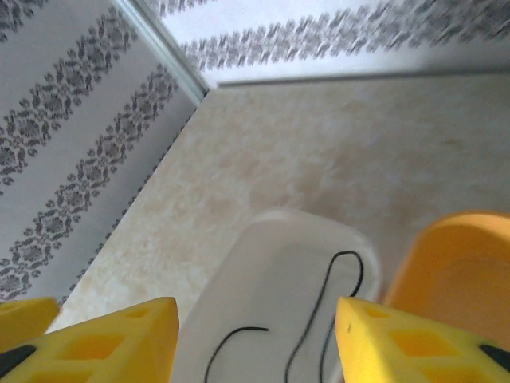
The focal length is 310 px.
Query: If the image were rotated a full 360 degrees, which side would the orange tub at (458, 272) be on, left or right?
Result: Right
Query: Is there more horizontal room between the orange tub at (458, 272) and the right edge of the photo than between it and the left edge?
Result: No
